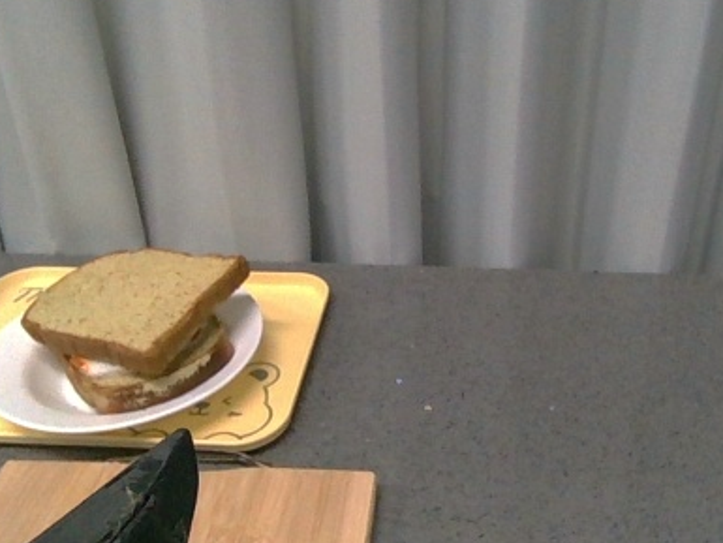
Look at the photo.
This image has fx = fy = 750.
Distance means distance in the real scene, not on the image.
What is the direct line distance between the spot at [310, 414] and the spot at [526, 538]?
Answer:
~18.1 cm.
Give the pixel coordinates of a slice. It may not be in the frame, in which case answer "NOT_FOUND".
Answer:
[138, 303]
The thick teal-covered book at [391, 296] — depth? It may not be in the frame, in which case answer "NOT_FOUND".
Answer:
NOT_FOUND
